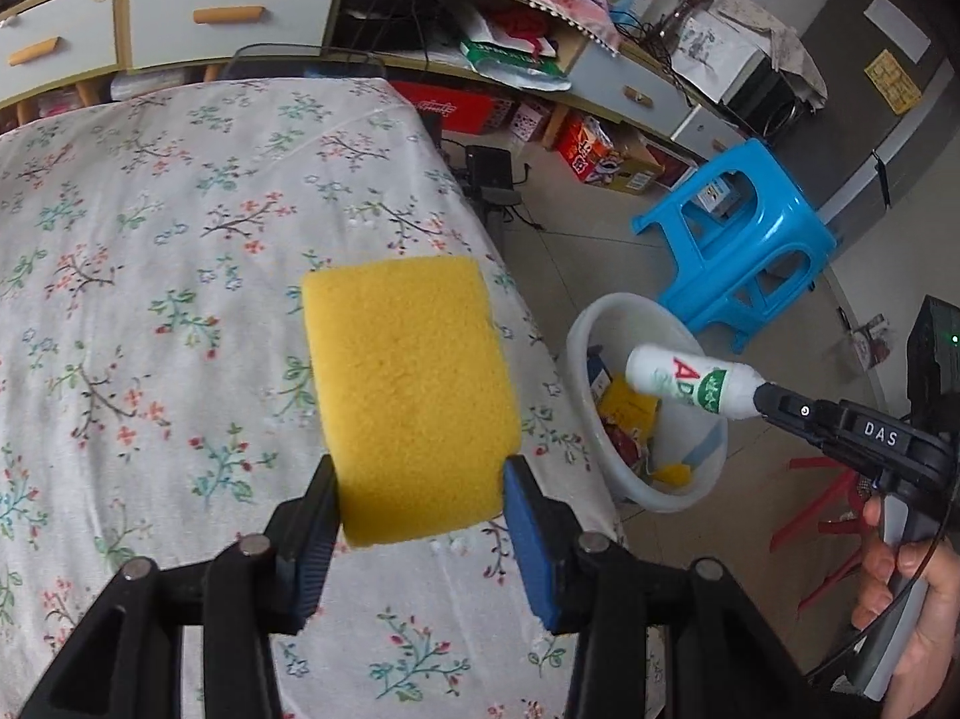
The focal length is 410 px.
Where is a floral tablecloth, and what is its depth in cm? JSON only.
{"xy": [105, 345], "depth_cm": 17.2}
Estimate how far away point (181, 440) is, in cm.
16.8
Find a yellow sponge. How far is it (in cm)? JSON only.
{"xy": [407, 392], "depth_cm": 11.3}
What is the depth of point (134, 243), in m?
0.202
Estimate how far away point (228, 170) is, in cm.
24.6
